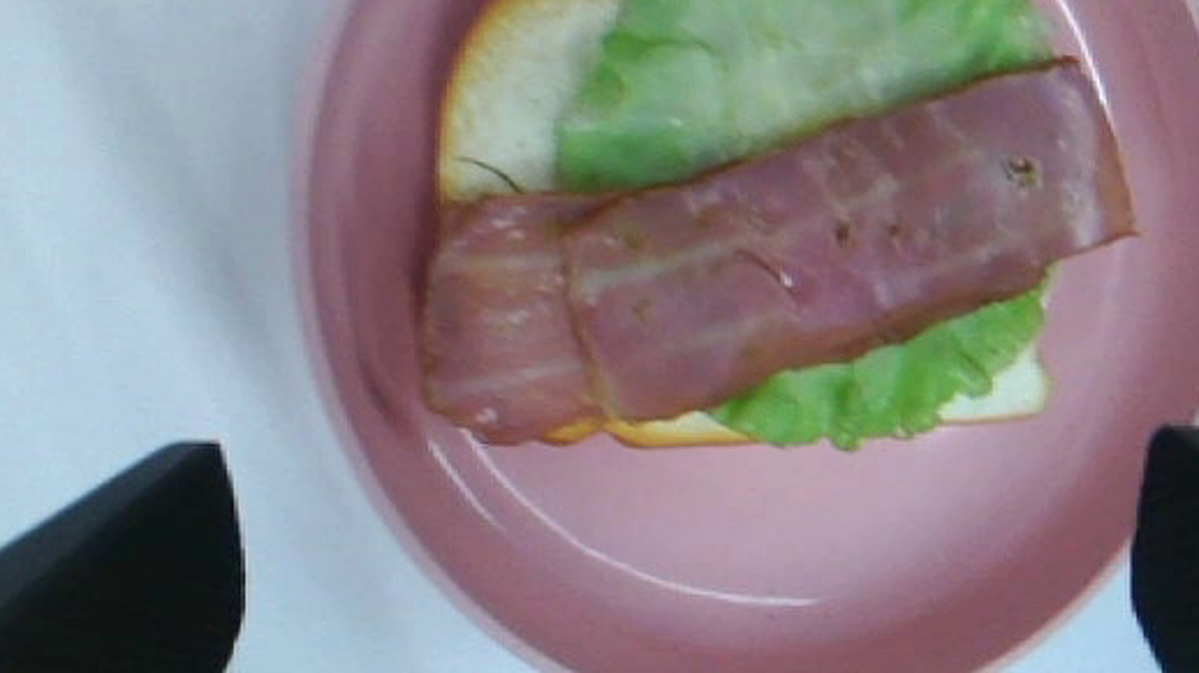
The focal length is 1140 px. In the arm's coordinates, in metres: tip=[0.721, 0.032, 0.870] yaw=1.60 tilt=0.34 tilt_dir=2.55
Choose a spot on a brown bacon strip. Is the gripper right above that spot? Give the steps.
Brown bacon strip: at (832, 255)
Going straight down, the gripper lands at: (568, 326)
Offset right in the image ≈ 0.054 m
Offset up in the image ≈ 0.013 m
Image right, in the arm's axes = (cos(yaw), sin(yaw)) = (cos(1.60), sin(1.60)) = (-0.029, 1.000)
Image up, in the arm's axes = (-sin(yaw), cos(yaw)) = (-1.000, -0.029)
Move = offset right · image right + offset up · image up = 0.054 · (-0.029, 1.000) + 0.013 · (-1.000, -0.029) = (-0.015, 0.054) m
Goal = tip + move = (0.721, 0.032) + (-0.015, 0.054) = (0.706, 0.086) m
Distance to move = √((-0.015)² + 0.054²) = 0.056 m
Lined up (within 0.02 m)? 0.056 ≥ 0.02, so no
